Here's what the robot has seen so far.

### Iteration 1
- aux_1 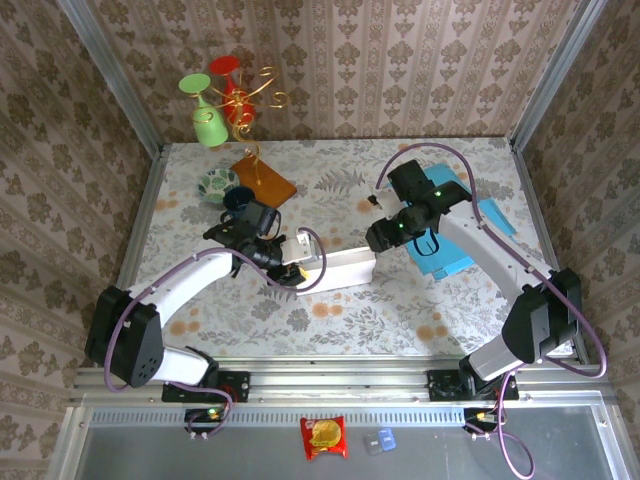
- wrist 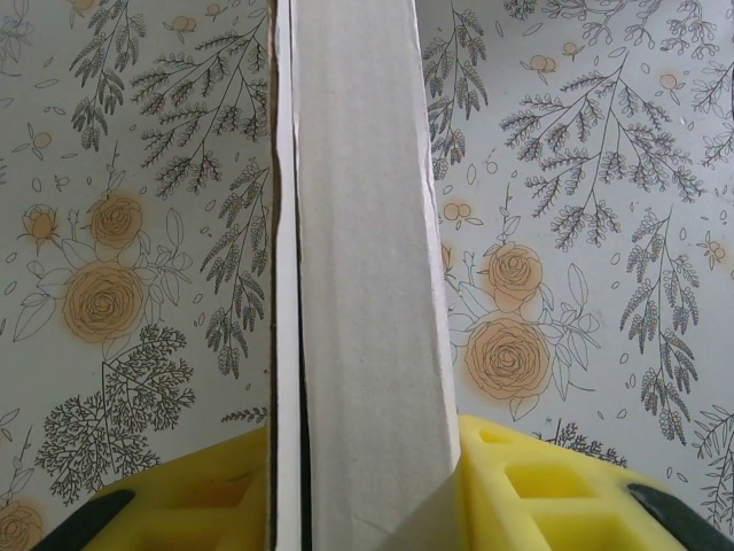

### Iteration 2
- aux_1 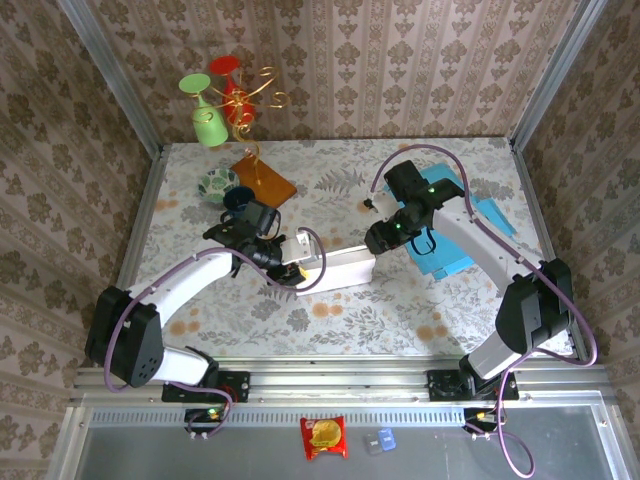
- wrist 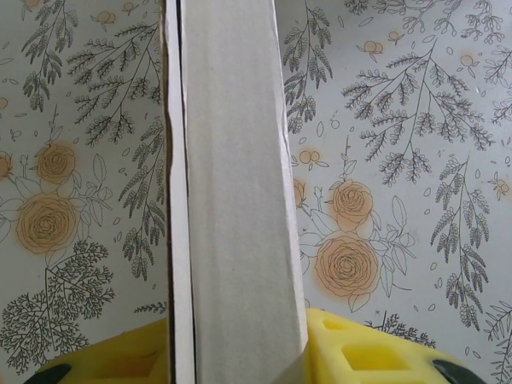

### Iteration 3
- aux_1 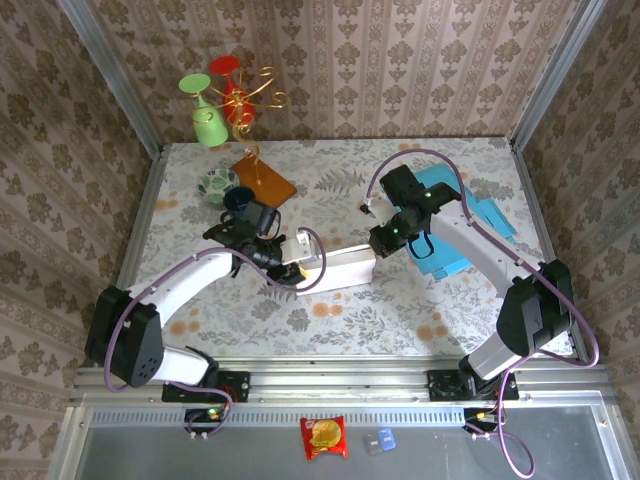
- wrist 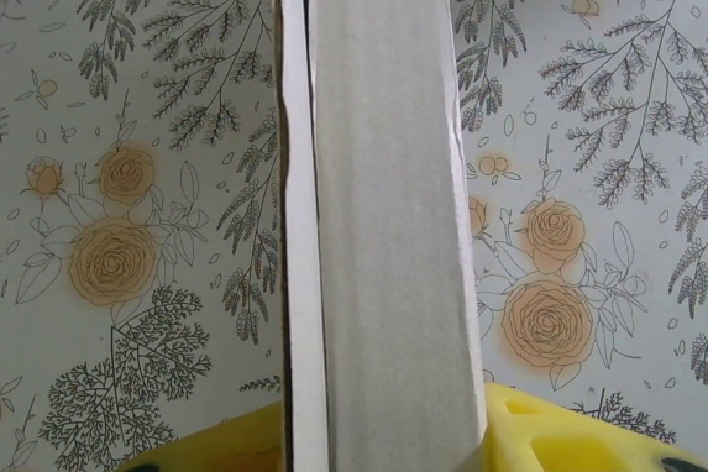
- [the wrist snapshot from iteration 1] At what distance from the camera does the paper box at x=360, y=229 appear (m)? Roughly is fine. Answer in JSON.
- {"result_m": 0.08}
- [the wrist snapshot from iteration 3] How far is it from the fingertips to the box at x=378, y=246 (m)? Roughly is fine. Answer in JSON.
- {"result_m": 0.04}
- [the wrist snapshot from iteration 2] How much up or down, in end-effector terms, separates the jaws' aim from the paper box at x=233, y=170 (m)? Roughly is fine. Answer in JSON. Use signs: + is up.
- {"up_m": 0.05}
